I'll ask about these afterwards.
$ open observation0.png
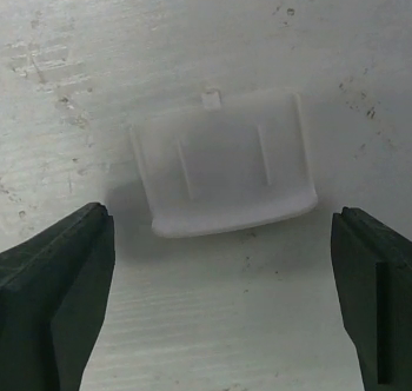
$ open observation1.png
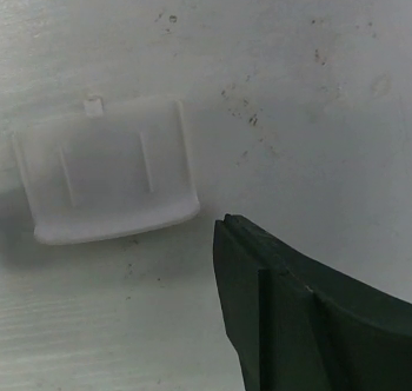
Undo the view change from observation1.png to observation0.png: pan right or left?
Right.
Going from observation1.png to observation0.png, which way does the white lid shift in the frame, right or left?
Right.
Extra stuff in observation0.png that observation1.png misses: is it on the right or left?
Left.
